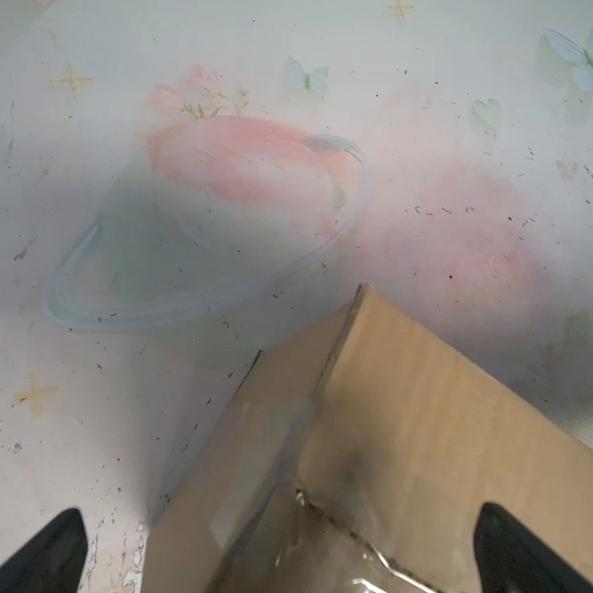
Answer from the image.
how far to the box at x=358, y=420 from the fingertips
4.1 cm
